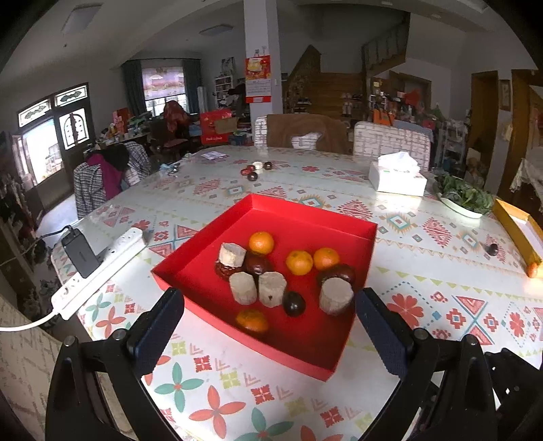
Estimate, in the real 3D scene, the distance from the counter at (424, 244) to point (287, 192).
1. 0.07 metres 2. 0.03 metres 3. 0.15 metres 4. 0.31 metres
4.
what depth is the red tray at (305, 217) at
1. 0.22 metres 2. 0.35 metres
2.
For point (419, 98) and point (287, 192), how much farther from the camera is the first?
1. 6.10 metres 2. 2.46 metres 3. 1.56 metres 4. 3.87 metres
3.
How far does the camera sit from point (182, 62)?
1. 2.91 metres 2. 4.36 metres
2.
I want to know how far point (278, 70) is from the camera.
1. 1.47 metres 2. 0.97 metres 3. 2.22 metres 4. 3.36 metres
3.
